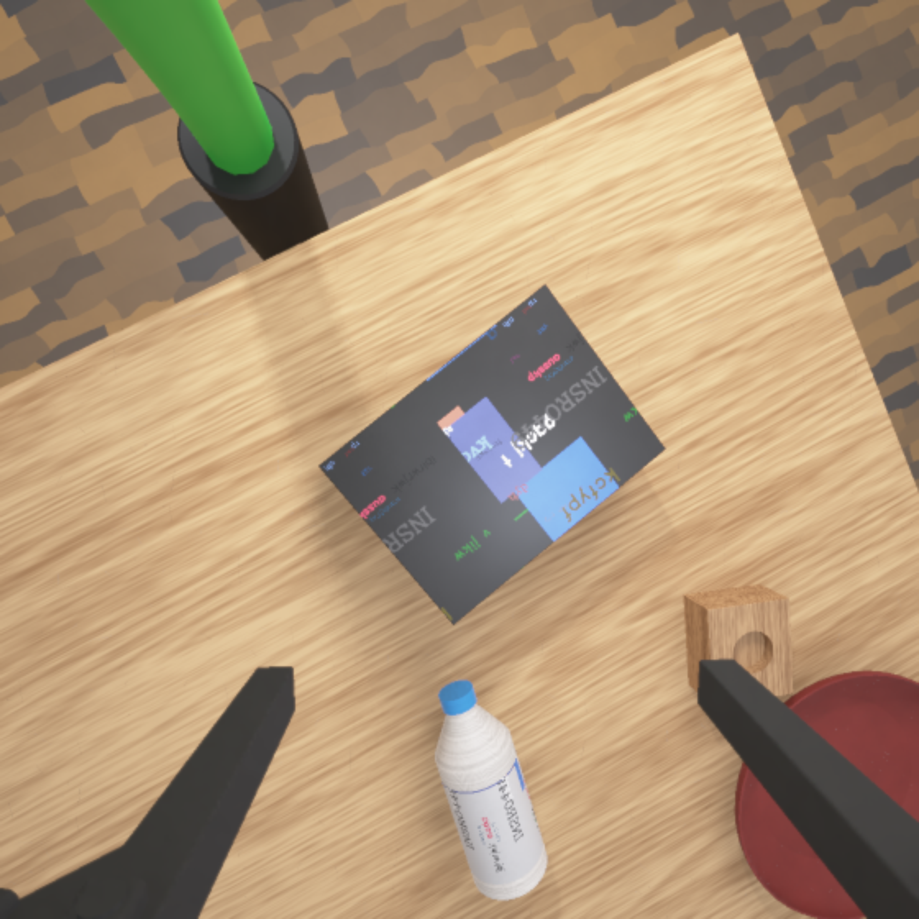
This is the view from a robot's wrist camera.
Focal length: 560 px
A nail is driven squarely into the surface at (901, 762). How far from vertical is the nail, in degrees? 0
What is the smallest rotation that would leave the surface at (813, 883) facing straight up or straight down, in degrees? 28
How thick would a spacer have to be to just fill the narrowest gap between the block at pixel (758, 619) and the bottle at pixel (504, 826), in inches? 7.0
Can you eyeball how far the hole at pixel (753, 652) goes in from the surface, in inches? 0.5
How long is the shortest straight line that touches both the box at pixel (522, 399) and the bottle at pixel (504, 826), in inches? 2.7
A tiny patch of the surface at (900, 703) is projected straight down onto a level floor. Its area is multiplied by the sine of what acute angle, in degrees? 67
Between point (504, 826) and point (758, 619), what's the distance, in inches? 11.0
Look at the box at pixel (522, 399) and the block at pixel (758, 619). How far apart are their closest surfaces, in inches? 5.8
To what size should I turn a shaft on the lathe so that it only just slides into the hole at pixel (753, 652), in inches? 1.5
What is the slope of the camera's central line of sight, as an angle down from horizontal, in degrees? 81
